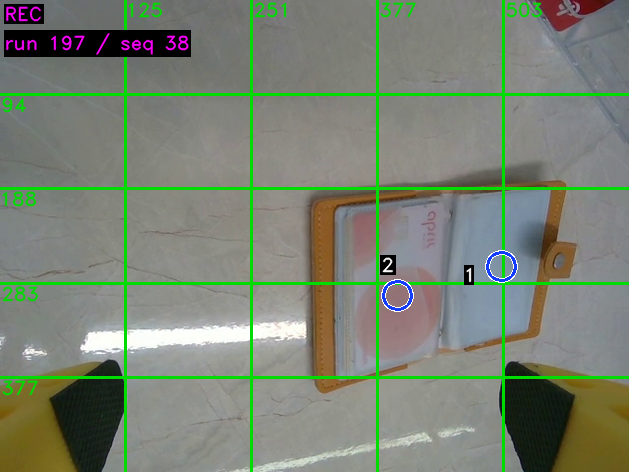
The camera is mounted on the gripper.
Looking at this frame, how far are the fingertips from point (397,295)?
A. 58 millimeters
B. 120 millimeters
B. 120 millimeters

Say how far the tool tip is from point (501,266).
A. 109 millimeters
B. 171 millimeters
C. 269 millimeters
B. 171 millimeters

